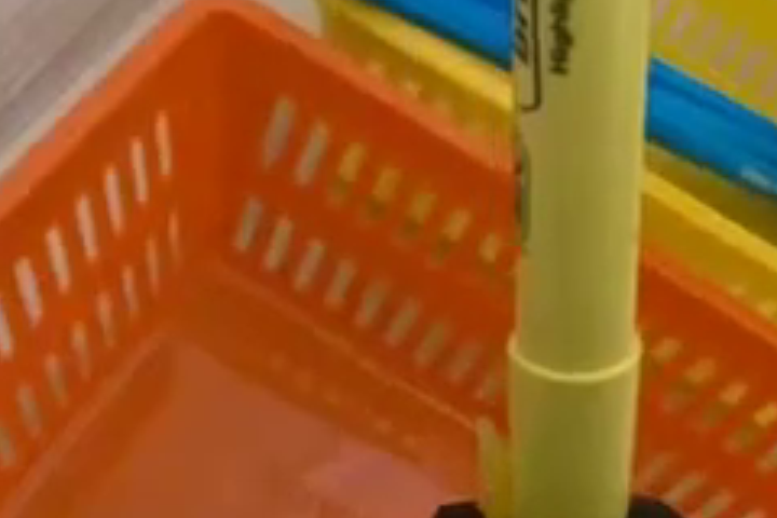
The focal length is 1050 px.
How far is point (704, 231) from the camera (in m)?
0.178
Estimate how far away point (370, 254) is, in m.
0.192
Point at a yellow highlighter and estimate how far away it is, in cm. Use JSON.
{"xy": [564, 166], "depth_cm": 8.4}
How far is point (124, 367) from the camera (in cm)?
19.1
